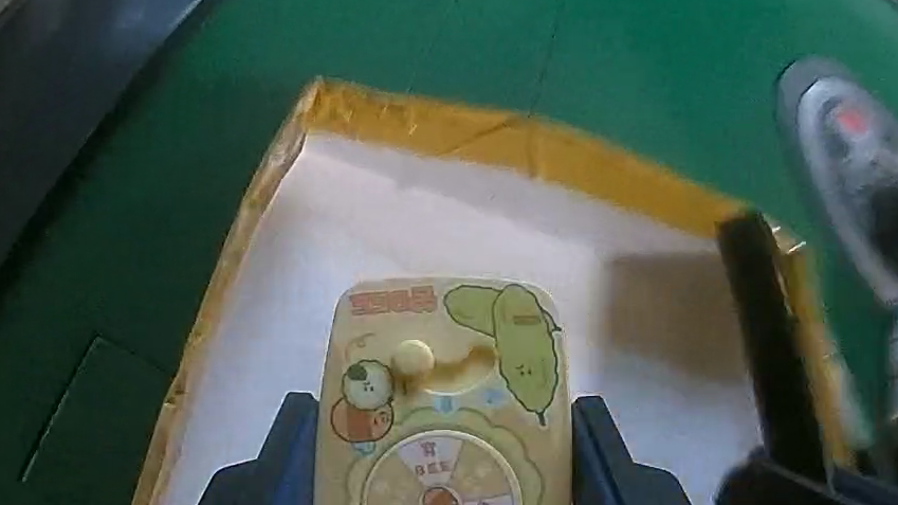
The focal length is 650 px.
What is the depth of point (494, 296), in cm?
11.4
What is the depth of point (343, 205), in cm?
19.8
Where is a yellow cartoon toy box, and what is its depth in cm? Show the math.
Position in the image: (446, 443)
Endpoints: (317, 446), (570, 456)
Size in the image = √((570 - 317)² + (456 - 446)²) = 253 px
Physical size ≈ 4.1 cm
Distance = focal length · physical size / size in the image = 650 · 4.1 / 253 = 10.5 cm
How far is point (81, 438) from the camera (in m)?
0.140
